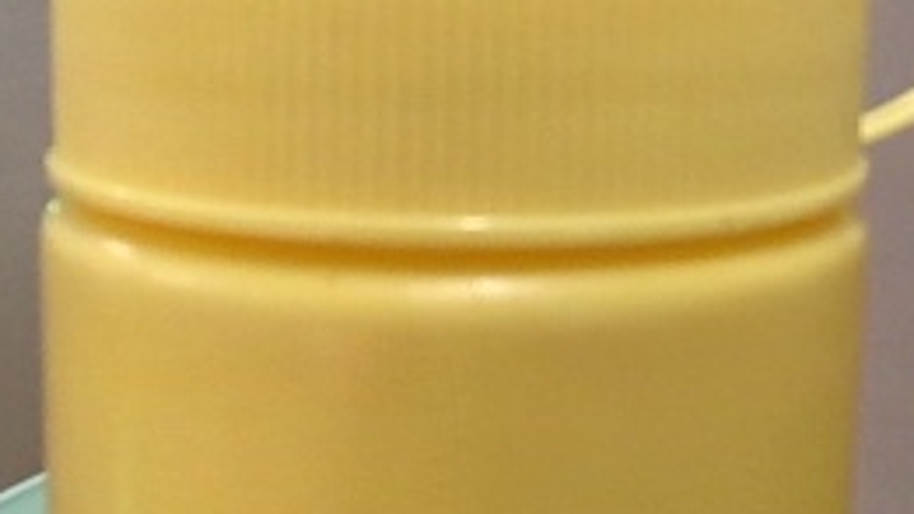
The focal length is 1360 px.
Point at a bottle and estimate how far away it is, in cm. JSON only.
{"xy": [457, 239], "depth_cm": 7.3}
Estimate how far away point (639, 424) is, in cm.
7.6
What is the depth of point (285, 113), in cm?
7.4
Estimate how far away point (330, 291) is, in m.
0.074
